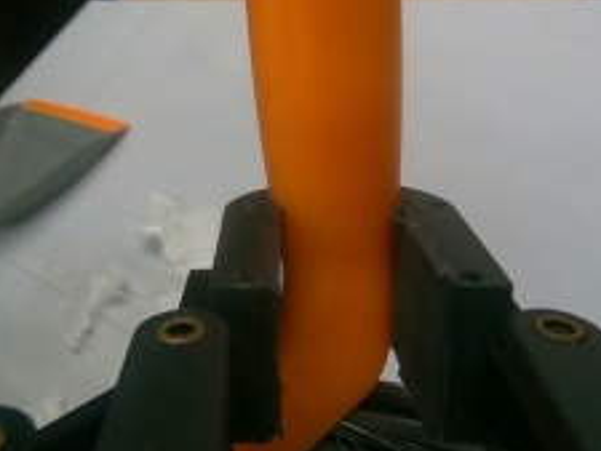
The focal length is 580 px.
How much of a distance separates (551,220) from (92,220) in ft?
1.017

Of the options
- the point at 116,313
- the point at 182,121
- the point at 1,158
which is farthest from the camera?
the point at 1,158

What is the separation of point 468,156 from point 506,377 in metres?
0.258

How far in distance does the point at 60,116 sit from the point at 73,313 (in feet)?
0.762

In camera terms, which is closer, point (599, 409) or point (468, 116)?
point (599, 409)

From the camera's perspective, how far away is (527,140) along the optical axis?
0.306 m

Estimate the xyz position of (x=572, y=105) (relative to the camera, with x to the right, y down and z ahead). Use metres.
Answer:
(0.143, -0.064, 0.308)

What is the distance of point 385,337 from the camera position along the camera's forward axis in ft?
0.337

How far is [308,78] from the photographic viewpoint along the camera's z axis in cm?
8.5

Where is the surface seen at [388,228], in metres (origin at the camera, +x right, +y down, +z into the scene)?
(0.014, 0.000, 0.096)

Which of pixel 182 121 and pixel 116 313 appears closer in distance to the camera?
pixel 116 313

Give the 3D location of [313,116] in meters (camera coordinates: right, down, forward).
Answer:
(0.002, -0.016, 0.087)

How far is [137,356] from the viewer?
0.215 feet

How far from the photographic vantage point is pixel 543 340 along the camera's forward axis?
2.75 inches

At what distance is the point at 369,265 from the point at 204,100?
1.258 feet

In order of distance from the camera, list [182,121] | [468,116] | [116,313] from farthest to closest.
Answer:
[182,121] → [116,313] → [468,116]

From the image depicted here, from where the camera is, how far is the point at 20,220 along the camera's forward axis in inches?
18.24

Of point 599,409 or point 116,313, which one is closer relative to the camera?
point 599,409

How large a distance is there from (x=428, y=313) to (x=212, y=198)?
312 mm

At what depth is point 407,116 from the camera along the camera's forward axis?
353 millimetres

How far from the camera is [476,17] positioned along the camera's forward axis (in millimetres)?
376

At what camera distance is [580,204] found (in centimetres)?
27.4

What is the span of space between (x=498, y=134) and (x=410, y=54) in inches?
3.90
